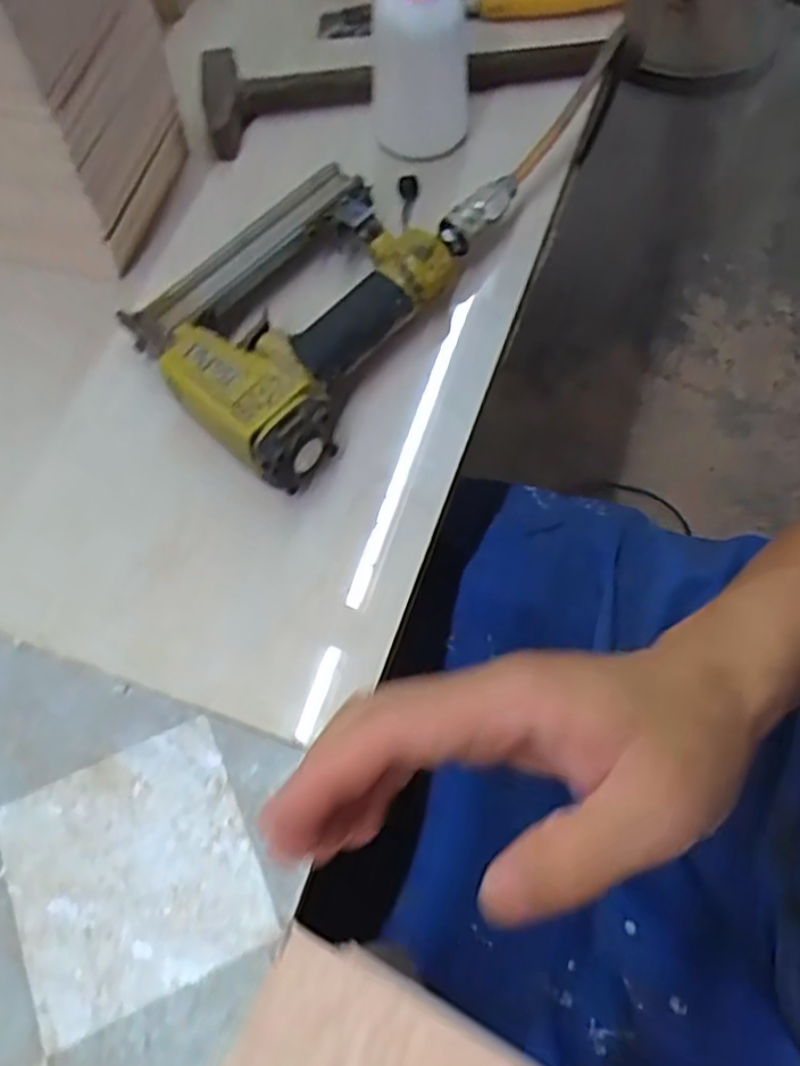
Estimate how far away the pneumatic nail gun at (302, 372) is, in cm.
44.0
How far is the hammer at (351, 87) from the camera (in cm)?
54.3
